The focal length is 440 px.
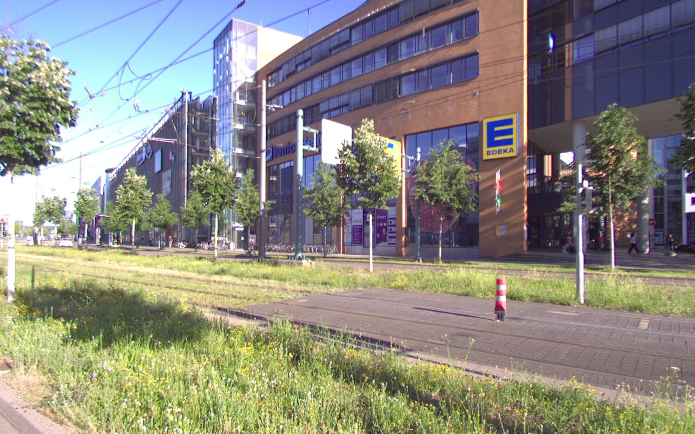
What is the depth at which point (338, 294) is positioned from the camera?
1311 centimetres

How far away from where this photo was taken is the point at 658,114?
31.5 meters

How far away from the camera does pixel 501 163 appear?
33.4m

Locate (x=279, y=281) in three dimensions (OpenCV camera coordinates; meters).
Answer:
(-2.66, 2.44, 16.98)

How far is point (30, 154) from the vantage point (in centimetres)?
870

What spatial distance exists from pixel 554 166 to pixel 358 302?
39.4 m

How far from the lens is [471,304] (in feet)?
37.0

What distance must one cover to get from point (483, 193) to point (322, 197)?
1237 cm

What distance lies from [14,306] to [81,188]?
132 feet

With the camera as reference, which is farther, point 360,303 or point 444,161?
point 444,161

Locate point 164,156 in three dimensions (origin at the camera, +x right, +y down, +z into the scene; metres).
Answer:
(-33.01, -10.63, 78.28)

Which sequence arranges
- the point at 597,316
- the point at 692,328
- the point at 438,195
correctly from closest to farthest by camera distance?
the point at 692,328
the point at 597,316
the point at 438,195

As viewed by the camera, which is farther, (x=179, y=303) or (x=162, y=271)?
(x=162, y=271)

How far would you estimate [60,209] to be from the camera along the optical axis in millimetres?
46940

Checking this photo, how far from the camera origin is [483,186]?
34.2 m

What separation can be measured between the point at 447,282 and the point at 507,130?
73.6 feet

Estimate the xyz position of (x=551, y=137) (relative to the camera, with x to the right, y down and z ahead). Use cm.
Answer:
(1706, -643, 3824)

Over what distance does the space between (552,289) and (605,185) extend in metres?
12.7

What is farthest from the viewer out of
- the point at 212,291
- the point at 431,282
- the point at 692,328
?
the point at 431,282

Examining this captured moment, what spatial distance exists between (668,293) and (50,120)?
14656 millimetres

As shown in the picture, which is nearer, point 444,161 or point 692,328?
point 692,328

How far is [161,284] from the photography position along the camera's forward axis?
1563cm

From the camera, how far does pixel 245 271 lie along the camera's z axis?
61.5 feet
